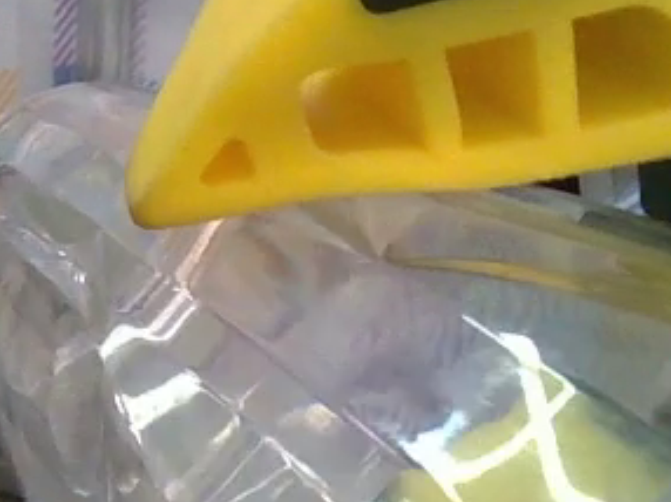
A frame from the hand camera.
Seen from the camera, the spot at pixel 348,137 lies at a depth of 0.091 m.
The spot at pixel 538,343 is at a depth of 0.082 m.
The distance from the camera to the spot at pixel 658,139 is 0.086 m.
